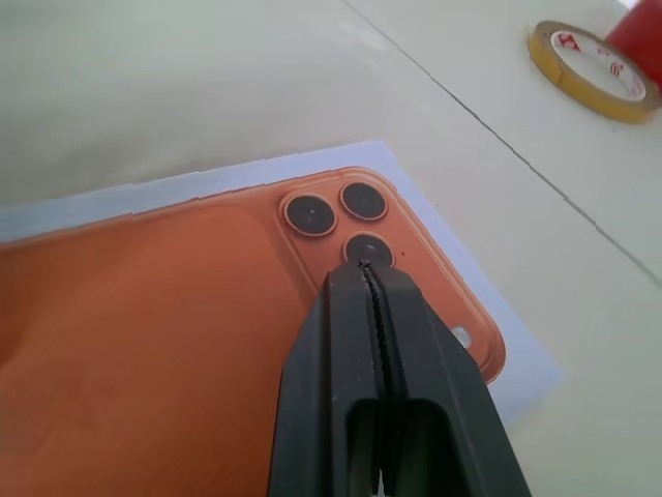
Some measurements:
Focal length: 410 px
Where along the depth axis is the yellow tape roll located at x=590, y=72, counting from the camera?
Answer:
12.4 inches.
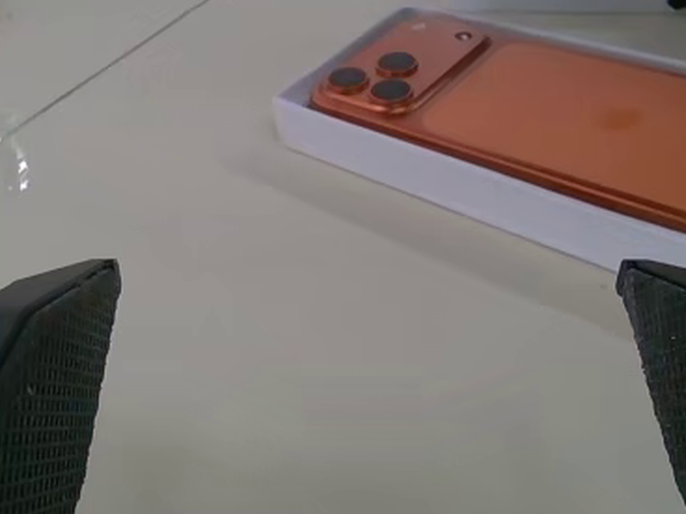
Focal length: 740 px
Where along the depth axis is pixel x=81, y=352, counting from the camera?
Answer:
3.4 inches.
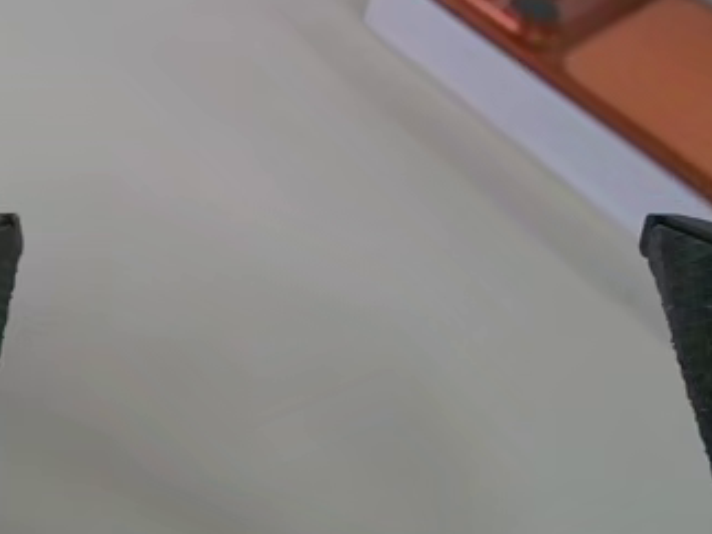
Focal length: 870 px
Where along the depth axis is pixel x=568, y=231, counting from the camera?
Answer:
8.8 inches.
